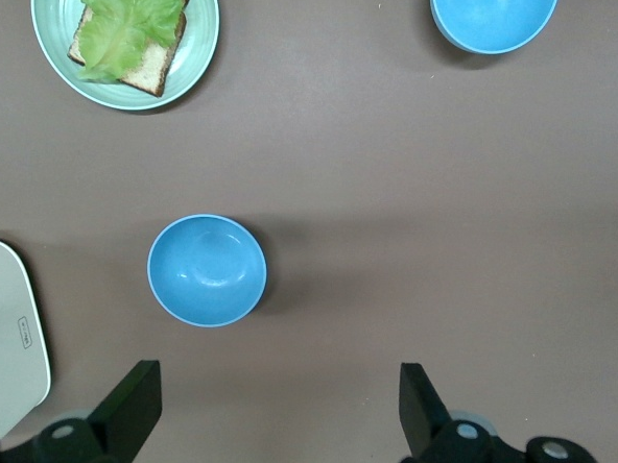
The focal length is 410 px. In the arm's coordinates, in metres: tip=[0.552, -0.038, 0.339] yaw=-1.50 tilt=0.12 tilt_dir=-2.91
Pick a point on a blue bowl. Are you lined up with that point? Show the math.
Blue bowl: pixel (206, 263)
Going straight down, the gripper lands at: (294, 210)
Offset right in the picture ≈ -0.110 m
Offset up in the picture ≈ -0.061 m
Picture right, in the arm's axes = (cos(yaw), sin(yaw)) = (cos(-1.50), sin(-1.50)) = (0.071, -0.997)
Picture up, in the arm's axes = (-sin(yaw), cos(yaw)) = (0.997, 0.071)
Move = offset right × picture right + offset up × picture up = -0.110 × (0.071, -0.997) + (-0.061) × (0.997, 0.071) = (-0.069, 0.105) m
Goal = tip + move = (0.552, -0.038) + (-0.069, 0.105) = (0.483, 0.067) m
Distance to move = √((-0.069)² + 0.105²) = 0.126 m
Lined up (within 0.02 m)? 0.126 ≥ 0.02, so no
